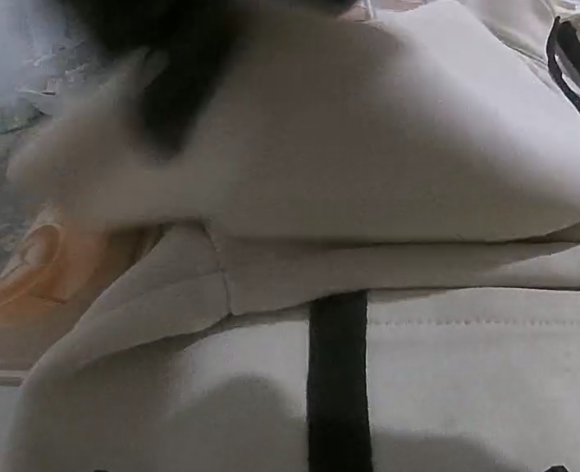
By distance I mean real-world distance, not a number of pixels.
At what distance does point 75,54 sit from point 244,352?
1.53 m

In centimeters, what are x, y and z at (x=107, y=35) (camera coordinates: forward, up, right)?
(7.3, 3.3, -2.9)

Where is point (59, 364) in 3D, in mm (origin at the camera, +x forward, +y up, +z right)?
(126, -32, -64)

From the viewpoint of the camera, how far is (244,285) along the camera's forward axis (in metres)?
0.14

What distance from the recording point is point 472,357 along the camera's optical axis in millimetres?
131

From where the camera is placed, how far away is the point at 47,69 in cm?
135.6

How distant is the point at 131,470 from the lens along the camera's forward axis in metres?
0.11

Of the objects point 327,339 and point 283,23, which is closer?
point 283,23

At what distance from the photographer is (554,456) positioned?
4.14 inches

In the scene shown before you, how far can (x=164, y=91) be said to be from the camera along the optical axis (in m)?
0.10

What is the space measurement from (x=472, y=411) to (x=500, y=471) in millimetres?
18

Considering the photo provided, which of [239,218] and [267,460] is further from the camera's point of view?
[239,218]

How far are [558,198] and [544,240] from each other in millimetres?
23

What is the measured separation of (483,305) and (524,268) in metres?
0.02

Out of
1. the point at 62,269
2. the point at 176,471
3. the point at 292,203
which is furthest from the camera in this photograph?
the point at 62,269

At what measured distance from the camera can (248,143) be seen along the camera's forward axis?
129 mm

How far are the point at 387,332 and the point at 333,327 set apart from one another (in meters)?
0.01

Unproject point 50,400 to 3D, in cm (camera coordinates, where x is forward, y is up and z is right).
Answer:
(12.2, -4.2, -6.7)

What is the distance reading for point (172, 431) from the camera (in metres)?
0.12

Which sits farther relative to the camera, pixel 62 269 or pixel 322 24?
pixel 62 269

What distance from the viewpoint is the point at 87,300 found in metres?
0.16

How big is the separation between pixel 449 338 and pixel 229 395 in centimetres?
6.3

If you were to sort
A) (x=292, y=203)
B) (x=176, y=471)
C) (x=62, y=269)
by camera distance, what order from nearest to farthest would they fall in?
(x=176, y=471) < (x=292, y=203) < (x=62, y=269)
